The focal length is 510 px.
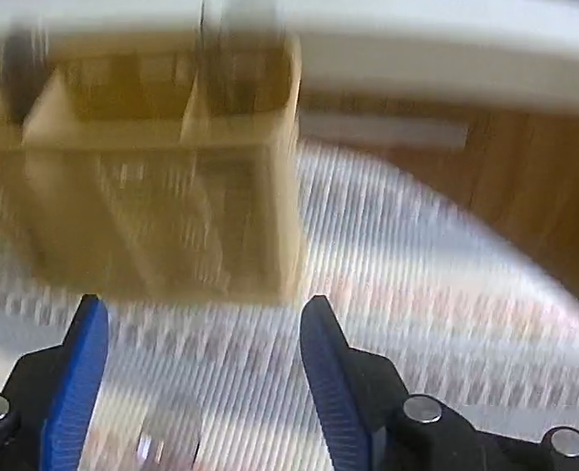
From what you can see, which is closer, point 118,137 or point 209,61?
point 118,137

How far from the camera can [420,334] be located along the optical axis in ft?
0.967

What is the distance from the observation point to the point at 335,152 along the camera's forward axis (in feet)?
1.278

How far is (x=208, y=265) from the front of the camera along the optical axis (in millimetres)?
275

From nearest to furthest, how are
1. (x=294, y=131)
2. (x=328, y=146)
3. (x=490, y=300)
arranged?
(x=294, y=131)
(x=490, y=300)
(x=328, y=146)

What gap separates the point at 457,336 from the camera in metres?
0.292

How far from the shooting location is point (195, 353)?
294 mm

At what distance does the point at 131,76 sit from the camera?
256 mm

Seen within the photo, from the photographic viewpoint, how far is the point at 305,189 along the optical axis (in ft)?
1.201

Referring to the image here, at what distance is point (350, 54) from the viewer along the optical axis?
0.329 m

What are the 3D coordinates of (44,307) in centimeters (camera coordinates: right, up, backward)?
(-16.2, -5.1, -31.3)

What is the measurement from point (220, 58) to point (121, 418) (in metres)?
0.205

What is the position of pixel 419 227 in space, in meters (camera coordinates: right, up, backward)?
(0.088, 0.004, -0.339)

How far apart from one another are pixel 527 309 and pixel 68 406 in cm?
28.8

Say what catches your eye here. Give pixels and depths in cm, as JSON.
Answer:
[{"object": "striped mat", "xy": [460, 355], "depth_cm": 28.5}, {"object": "caddy", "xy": [127, 180], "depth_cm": 21.9}]

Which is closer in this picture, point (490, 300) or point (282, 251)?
point (282, 251)

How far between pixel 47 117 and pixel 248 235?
0.125 meters

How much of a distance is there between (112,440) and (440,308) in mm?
207
